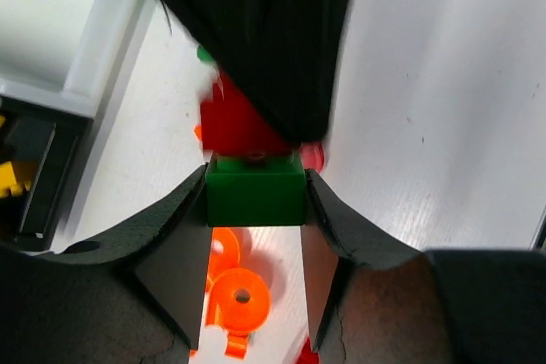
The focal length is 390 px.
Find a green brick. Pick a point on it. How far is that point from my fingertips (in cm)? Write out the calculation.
Where the fingertips would meet: pixel (258, 174), depth ≈ 14.9 cm
Green brick: pixel (247, 195), depth ≈ 12.4 cm
Forward = object depth - fingertip depth = 12.4 - 14.9 = -2.5 cm
Right of the fingertips ≈ -0.2 cm
Down from the fingertips ≈ 0.4 cm
Total distance = √(forward² + right² + down²) = √((-2.5)² + (-0.2)² + 0.4²) = 2.5 cm
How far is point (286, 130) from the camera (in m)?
0.11
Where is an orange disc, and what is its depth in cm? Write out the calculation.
Location: (240, 295)
Opposite edges: (234, 333), (245, 269)
Span in the image = √((245 - 234)² + (333 - 269)²) = 65 px
Physical span ≈ 4.8 cm
Depth = focal length × physical span / span in the image = 390 × 4.8 / 65 = 28.8 cm
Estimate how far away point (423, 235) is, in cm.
29.3
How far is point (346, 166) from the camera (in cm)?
30.6
